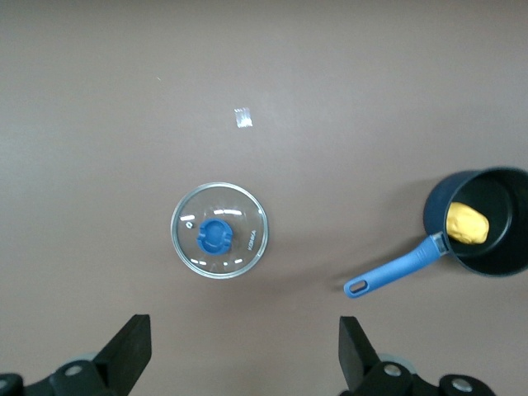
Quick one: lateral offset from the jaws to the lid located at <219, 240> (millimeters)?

Left 67 mm

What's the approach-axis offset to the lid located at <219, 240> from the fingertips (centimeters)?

36.1 cm

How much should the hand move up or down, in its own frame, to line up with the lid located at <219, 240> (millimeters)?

Down 34 mm

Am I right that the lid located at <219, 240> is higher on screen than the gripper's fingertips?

Yes

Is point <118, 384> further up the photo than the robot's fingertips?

No

